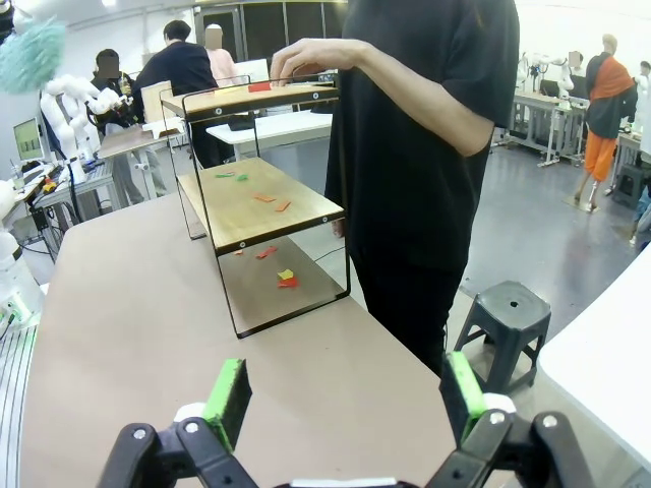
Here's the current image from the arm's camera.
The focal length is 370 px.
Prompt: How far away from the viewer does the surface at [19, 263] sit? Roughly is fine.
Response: Somewhere near 78 centimeters.

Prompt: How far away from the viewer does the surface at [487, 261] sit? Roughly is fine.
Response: Somewhere near 213 centimeters.

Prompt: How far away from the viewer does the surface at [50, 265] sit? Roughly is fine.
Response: Somewhere near 204 centimeters.

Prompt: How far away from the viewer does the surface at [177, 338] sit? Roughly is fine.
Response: Somewhere near 56 centimeters.

